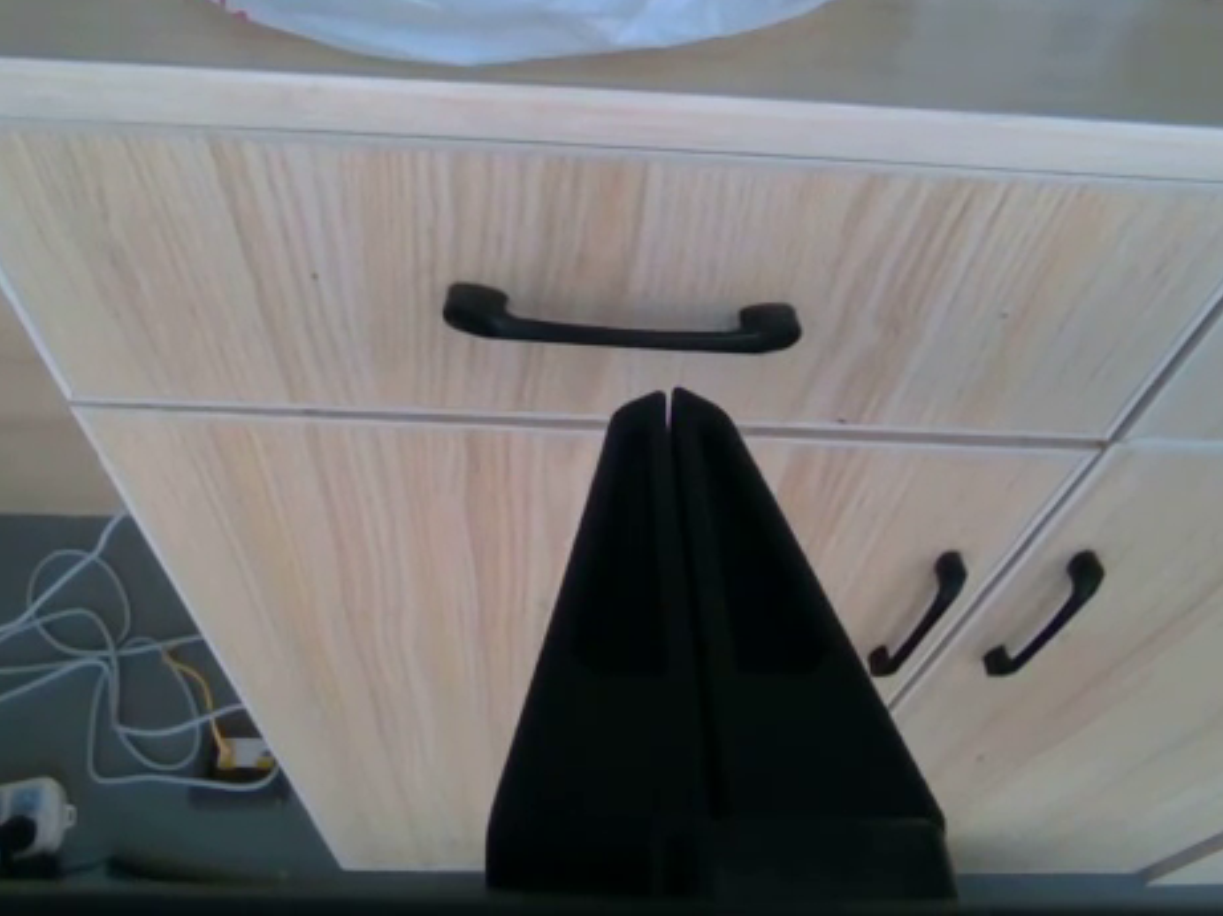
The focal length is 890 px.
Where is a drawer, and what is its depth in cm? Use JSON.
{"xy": [232, 266], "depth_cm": 26.8}
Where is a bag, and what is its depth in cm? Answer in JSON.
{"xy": [439, 11], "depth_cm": 23.0}
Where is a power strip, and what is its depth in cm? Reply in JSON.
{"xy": [33, 797], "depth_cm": 97.8}
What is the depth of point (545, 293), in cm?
27.7
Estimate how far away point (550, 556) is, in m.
0.41
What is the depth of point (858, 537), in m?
0.40
